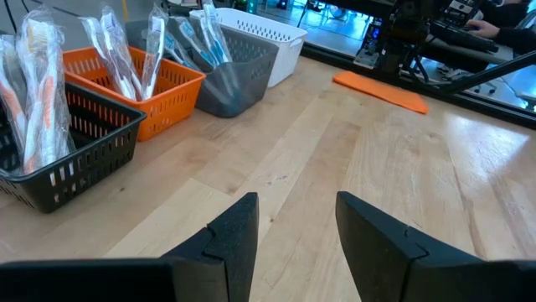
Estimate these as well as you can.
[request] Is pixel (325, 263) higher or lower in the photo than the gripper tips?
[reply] lower
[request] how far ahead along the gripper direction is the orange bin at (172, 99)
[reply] 211 millimeters
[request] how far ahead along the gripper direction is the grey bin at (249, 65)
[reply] 269 millimeters
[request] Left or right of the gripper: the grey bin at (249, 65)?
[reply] left
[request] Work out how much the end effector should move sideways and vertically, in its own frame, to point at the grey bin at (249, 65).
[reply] 37 millimeters left; 43 millimeters up
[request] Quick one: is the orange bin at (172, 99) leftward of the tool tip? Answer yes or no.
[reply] yes
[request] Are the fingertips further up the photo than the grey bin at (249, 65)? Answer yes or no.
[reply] no
